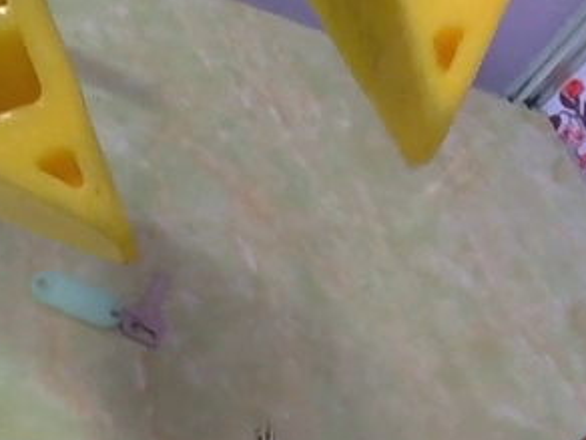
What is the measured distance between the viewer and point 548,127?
2.832 ft

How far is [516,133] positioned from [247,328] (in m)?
0.468

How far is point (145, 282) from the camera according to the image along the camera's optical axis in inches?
16.77

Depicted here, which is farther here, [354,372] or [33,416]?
[354,372]

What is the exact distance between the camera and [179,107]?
54.9 cm

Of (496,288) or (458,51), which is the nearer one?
(458,51)

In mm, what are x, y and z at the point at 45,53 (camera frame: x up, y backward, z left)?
(22, -105, 33)

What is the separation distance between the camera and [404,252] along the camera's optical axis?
1.869ft

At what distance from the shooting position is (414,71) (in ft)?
0.389

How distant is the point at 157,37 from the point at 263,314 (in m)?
0.251

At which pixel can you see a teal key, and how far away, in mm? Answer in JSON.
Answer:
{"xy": [81, 298], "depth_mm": 396}

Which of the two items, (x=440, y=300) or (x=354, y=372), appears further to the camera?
(x=440, y=300)

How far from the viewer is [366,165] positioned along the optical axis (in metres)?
0.622

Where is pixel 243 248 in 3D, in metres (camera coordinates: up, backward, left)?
(-0.018, -0.486, 0.031)

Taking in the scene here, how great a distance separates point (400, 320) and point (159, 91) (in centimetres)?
22.9

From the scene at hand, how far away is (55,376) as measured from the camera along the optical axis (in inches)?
14.14

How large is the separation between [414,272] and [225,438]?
224 mm

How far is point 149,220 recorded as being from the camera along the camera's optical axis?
0.460 meters
